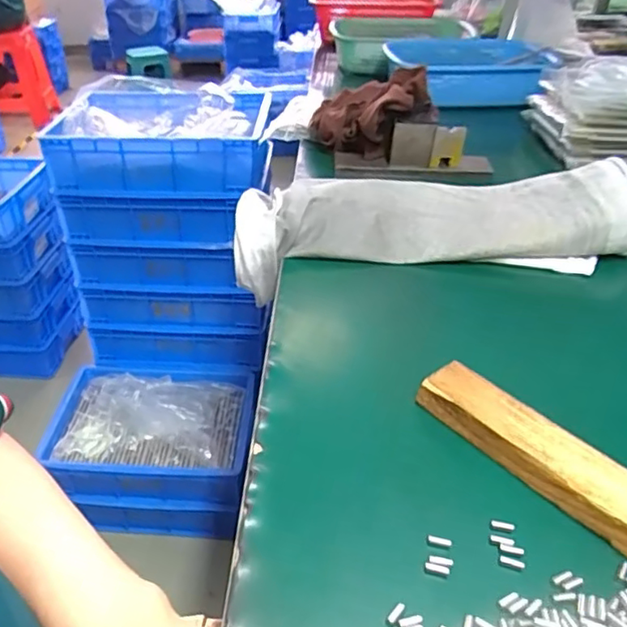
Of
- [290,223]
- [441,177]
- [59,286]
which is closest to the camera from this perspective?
[290,223]

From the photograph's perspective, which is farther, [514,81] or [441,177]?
[514,81]

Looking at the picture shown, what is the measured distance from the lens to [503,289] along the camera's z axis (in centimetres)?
64.5

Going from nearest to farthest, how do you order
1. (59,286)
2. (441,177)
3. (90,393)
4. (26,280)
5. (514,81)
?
(441,177), (514,81), (90,393), (26,280), (59,286)

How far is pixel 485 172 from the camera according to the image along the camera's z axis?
81.6cm

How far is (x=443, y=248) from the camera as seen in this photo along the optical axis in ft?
2.008

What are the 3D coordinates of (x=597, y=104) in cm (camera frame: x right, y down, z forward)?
(35.1, -25.9, 80.1)

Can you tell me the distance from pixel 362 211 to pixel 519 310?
19.8 cm

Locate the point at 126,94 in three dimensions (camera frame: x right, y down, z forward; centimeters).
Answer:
(-36.9, -42.8, 116.3)

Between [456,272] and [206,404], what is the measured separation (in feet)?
2.297

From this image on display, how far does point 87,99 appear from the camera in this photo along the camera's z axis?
1135 mm

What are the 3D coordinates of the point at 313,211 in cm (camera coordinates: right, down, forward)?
(-0.2, -10.6, 63.3)

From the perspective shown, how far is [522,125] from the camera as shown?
0.977 metres

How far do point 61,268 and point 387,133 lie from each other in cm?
106.6

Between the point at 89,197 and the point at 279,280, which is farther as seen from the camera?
the point at 89,197

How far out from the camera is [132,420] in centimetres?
113.1

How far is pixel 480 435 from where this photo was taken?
41.2cm

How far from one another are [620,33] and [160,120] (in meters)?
1.067

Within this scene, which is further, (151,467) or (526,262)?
(151,467)

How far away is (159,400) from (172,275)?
253mm

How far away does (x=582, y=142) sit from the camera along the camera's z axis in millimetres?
836

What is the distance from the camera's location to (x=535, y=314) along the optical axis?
2.131ft

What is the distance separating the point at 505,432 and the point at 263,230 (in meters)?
0.328
